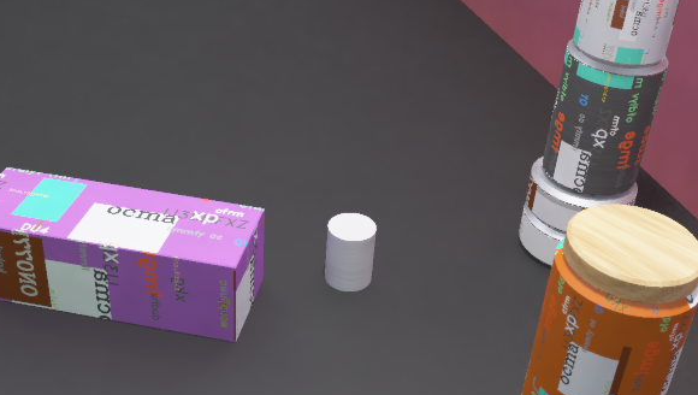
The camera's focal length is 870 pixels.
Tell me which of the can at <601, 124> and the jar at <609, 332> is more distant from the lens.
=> The can
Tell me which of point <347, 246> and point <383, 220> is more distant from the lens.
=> Point <383, 220>
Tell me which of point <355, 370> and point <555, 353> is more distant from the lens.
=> Point <355, 370>
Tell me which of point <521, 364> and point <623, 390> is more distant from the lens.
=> Point <521, 364>
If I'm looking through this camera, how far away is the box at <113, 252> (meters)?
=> 0.59m
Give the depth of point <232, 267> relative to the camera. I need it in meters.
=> 0.58m
